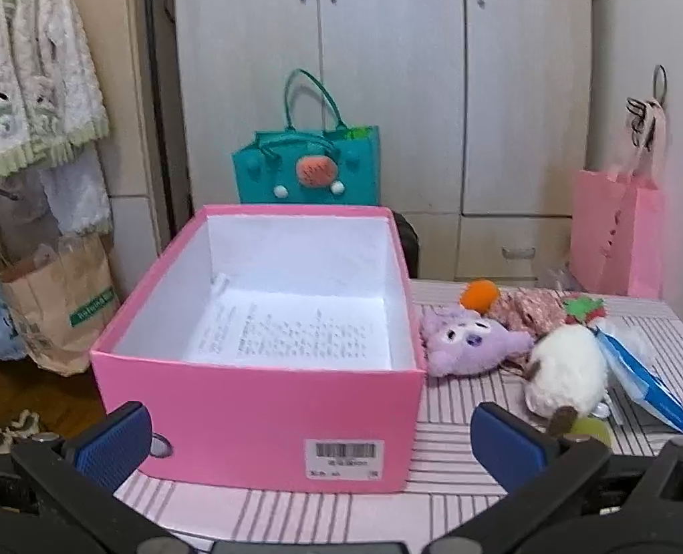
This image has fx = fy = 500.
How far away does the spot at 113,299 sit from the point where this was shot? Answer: 52.6 inches
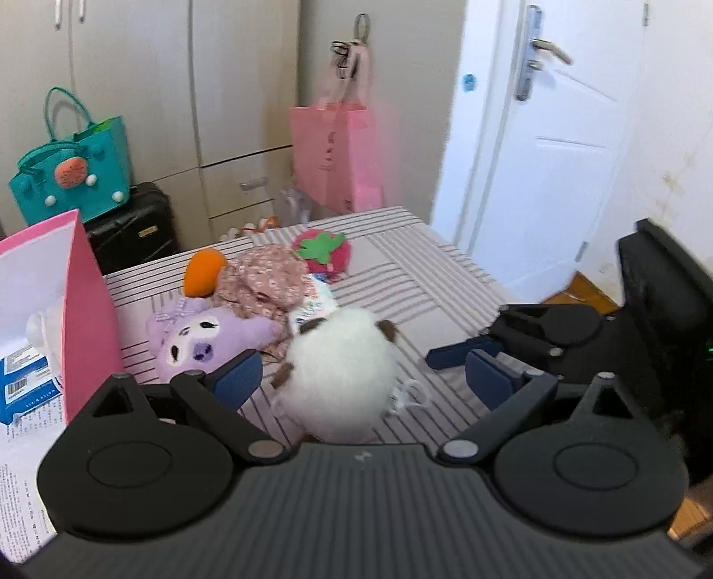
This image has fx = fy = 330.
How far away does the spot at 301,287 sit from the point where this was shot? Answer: 10.7 inches
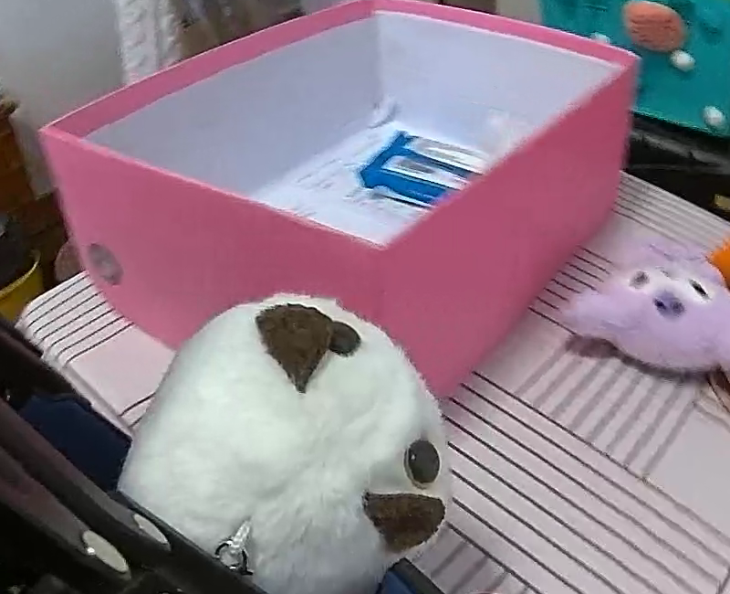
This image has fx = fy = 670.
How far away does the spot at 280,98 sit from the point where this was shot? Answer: 17.4 inches
